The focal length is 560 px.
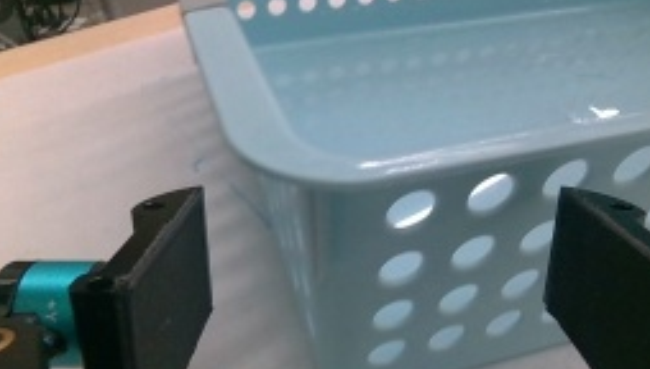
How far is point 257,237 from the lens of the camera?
0.648 ft

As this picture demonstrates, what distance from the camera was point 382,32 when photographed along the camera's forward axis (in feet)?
1.027

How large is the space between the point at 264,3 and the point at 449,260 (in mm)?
214

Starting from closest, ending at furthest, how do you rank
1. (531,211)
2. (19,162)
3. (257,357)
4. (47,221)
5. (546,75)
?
(531,211), (257,357), (47,221), (19,162), (546,75)

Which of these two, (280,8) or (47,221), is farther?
(280,8)

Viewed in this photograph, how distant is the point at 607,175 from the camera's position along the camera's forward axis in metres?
0.106

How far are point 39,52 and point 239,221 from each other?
18.4 centimetres

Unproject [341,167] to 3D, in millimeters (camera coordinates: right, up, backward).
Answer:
(3, 2, -87)

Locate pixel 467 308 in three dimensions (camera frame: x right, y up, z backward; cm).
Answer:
(3.4, -2.9, -12.9)

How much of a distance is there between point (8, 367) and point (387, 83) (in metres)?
0.235

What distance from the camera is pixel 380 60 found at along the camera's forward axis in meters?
0.292

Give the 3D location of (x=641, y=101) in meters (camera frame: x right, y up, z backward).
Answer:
(0.150, 0.039, -0.263)

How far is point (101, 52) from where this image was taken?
0.964 ft

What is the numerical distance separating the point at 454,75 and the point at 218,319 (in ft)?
0.576

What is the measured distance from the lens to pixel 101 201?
0.207 metres

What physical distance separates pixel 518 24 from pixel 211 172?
207 millimetres

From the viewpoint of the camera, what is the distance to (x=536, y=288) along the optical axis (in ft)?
0.434

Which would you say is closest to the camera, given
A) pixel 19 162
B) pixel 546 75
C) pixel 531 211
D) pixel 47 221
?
pixel 531 211

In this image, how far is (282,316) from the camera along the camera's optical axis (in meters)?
0.171

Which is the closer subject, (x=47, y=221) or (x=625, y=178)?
(x=625, y=178)

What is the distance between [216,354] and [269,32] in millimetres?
187

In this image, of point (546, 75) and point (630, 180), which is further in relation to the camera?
point (546, 75)

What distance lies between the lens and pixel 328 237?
0.369 feet
